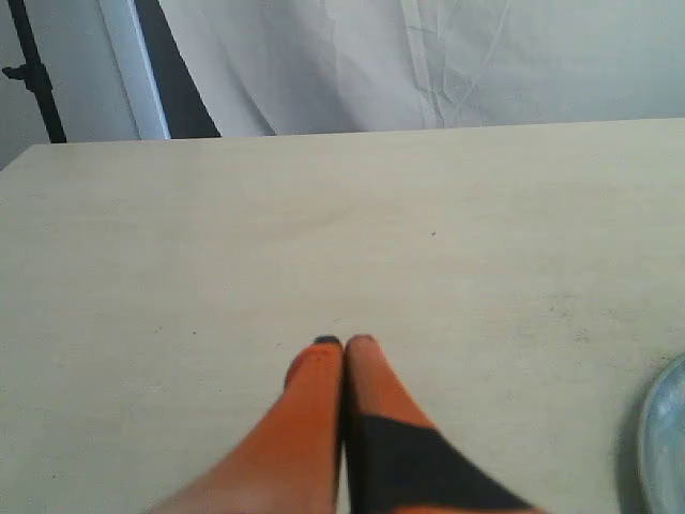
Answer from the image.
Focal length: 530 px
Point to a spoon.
No spoon in this image.
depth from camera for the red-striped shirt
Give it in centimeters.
Red-striped shirt not found.
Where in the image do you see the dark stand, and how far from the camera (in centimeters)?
(x=27, y=64), 76.2 centimeters
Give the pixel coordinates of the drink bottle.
Not in view.
